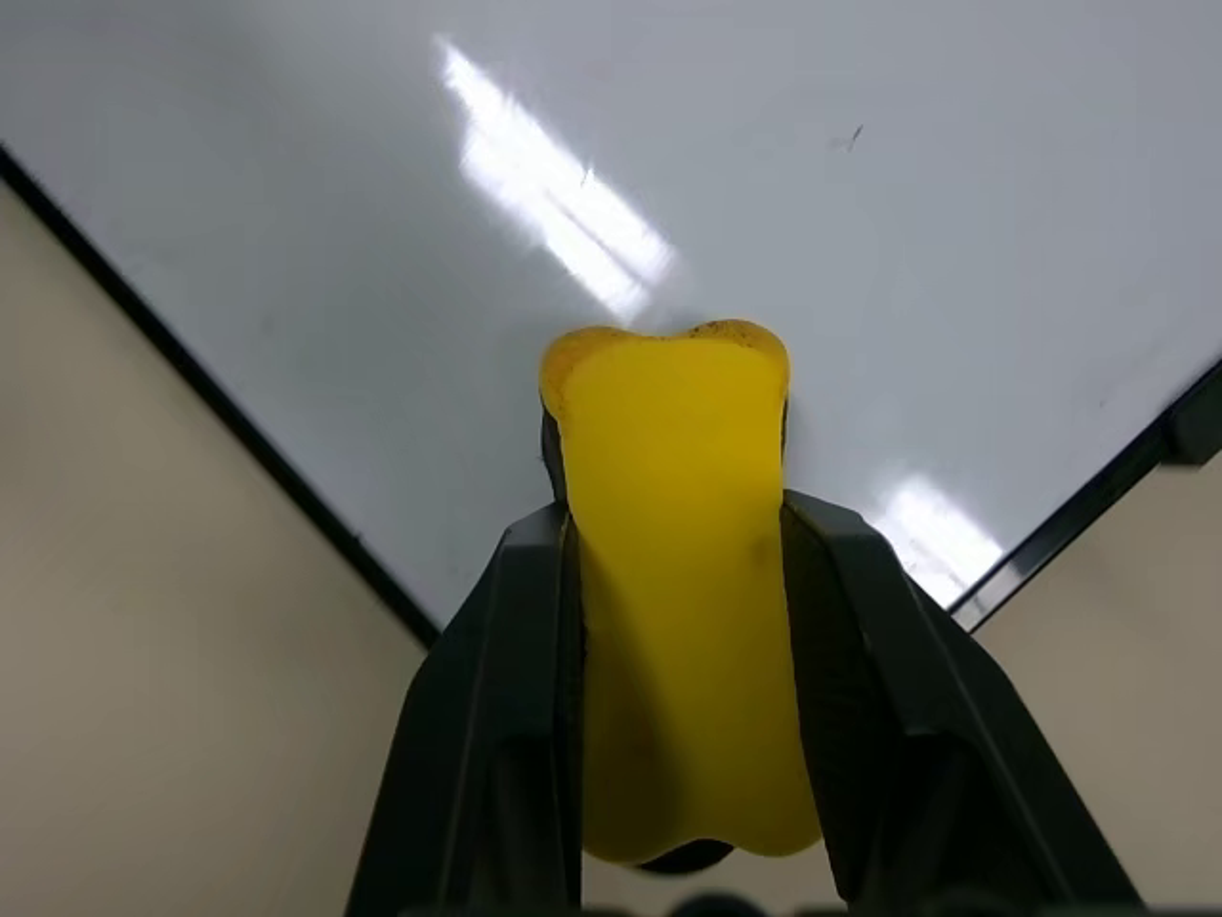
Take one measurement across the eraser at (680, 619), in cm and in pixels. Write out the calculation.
True size ≈ 6.1 cm
Edges: (662, 337), (695, 841)
Size in pixels = √((695 − 662)² + (841 − 337)²) = 505 px
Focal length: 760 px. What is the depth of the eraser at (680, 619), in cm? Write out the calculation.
Distance from the camera = focal length × true size / size in pixels = 760 × 6.1 / 505 = 9.2 cm
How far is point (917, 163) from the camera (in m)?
0.123
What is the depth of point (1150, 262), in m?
0.118
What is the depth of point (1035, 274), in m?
0.119
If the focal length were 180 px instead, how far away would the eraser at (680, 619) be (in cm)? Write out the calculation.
Distance from the camera = focal length × true size / size in pixels = 180 × 6.1 / 505 = 2.2 cm
